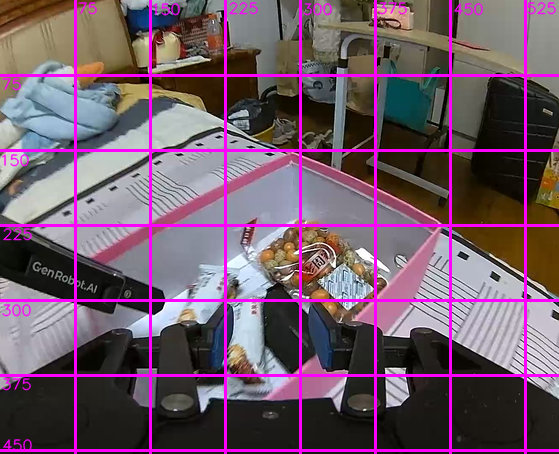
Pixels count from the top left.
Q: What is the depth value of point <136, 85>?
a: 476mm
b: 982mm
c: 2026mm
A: b: 982mm
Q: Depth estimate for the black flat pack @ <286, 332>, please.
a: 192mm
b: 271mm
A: b: 271mm
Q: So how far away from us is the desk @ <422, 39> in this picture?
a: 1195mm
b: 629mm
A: b: 629mm
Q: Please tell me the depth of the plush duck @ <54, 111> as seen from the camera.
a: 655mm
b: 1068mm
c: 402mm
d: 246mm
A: a: 655mm
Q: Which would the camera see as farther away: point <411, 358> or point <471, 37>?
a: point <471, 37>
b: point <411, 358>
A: a: point <471, 37>
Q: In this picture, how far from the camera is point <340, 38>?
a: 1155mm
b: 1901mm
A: a: 1155mm
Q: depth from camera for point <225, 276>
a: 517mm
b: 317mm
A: b: 317mm
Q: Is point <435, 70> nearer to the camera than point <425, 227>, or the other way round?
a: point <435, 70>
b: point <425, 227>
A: b: point <425, 227>
